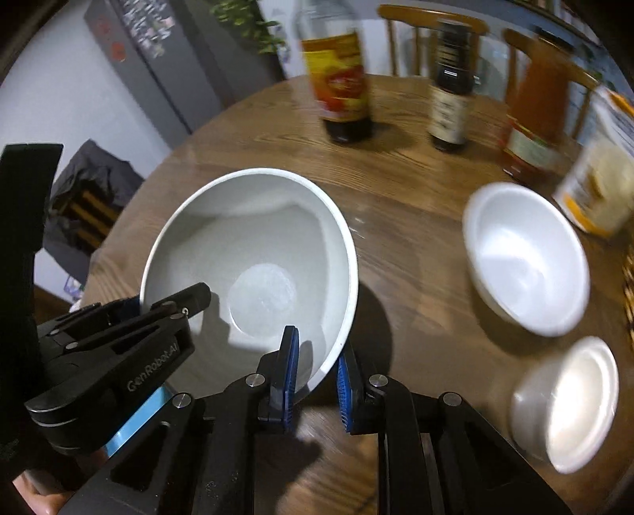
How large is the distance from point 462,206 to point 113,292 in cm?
44.2

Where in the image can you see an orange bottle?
(534, 111)

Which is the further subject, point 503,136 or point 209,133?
point 209,133

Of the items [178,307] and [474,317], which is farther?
[474,317]

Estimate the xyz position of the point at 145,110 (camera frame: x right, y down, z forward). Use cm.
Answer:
(-115.2, -109.0, 109.5)

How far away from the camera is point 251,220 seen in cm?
15.4

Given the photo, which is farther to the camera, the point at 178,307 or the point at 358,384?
the point at 178,307

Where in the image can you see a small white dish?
(566, 404)

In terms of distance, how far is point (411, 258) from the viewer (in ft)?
0.615

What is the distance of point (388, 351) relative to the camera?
16.2 centimetres

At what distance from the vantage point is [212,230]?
154mm

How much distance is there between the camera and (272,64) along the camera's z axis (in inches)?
37.23

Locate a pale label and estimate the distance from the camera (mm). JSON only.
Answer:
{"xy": [449, 117], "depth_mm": 185}

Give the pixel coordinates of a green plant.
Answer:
[245, 20]

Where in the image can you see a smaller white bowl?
(527,257)

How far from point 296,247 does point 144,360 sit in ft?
0.356

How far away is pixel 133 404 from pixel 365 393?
0.287 ft

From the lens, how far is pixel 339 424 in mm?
147

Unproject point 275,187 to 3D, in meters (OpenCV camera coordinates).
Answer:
(-0.023, -0.047, 0.133)

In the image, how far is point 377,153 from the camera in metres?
0.248

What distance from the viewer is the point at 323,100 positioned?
21.0cm

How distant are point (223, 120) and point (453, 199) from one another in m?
0.428
